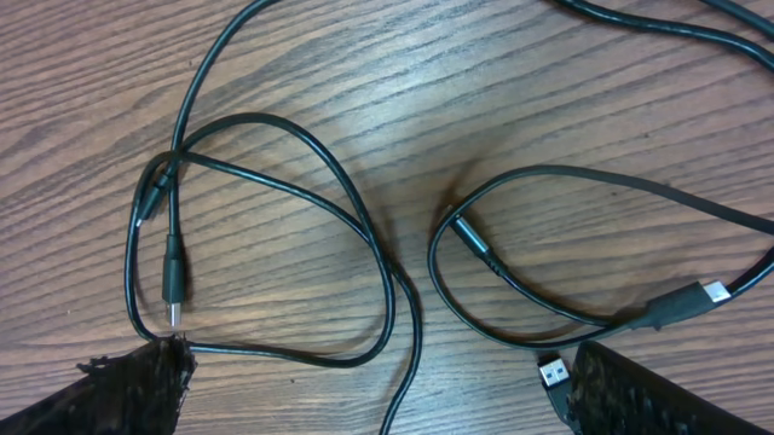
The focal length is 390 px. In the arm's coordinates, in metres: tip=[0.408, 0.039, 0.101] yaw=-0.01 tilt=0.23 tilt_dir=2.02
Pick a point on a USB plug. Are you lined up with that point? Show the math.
USB plug: pixel (555, 370)
Going straight down, the gripper lands at: (406, 237)
Gap right in the picture ≈ 0.077 m
Gap up in the picture ≈ -0.064 m
Picture right, in the arm's axes = (cos(yaw), sin(yaw)) = (cos(-0.01), sin(-0.01)) = (1.000, -0.010)
Picture up, in the arm's axes = (-sin(yaw), cos(yaw)) = (0.010, 1.000)
Move = gap right × picture right + gap up × picture up = 0.077 × (1.000, -0.010) + (-0.064) × (0.010, 1.000) = (0.076, -0.065) m
Target = tip + move = (0.408, 0.039) + (0.076, -0.065) = (0.484, -0.026) m
Distance to move = √(0.076² + (-0.065)²) = 0.100 m
Lined up (within 0.02 m)? 0.100 ≥ 0.02, so no
